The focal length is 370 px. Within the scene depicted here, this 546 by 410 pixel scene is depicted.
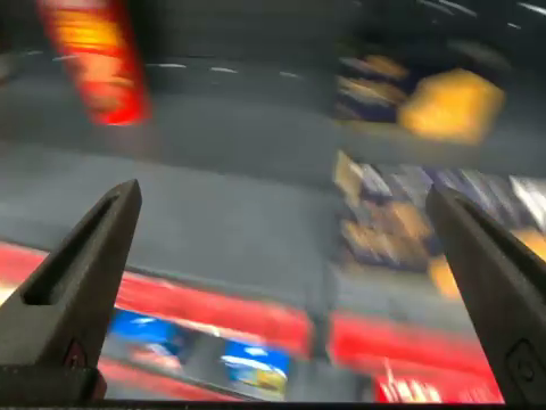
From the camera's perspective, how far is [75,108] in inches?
18.12

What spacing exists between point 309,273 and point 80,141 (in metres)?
0.31

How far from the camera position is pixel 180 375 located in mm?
611

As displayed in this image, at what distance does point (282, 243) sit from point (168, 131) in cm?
20.3

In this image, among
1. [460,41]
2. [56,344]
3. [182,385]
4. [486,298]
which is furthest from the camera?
[182,385]

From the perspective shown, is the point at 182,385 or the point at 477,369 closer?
the point at 477,369

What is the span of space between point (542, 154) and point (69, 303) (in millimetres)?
464

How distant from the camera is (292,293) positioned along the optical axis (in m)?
0.30

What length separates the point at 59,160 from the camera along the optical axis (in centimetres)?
39.9

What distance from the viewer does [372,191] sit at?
370 mm

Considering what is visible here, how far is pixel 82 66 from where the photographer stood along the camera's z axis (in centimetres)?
40.9

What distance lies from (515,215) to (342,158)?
169 mm

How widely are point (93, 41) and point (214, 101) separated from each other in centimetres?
14.4

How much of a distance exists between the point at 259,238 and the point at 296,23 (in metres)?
0.21

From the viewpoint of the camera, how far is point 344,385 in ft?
1.99

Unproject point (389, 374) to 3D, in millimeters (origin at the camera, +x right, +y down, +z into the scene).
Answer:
(90, 131, 289)

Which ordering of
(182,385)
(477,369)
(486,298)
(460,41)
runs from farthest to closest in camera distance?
1. (182,385)
2. (460,41)
3. (477,369)
4. (486,298)

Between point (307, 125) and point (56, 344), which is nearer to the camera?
point (56, 344)

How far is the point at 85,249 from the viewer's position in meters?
0.09

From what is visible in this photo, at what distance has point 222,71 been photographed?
0.41 meters

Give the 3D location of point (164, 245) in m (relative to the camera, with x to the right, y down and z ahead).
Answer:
(-0.099, 0.036, 0.331)

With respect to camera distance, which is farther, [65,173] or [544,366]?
[65,173]

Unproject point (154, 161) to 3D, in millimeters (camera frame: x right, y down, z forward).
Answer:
(-131, -48, 401)
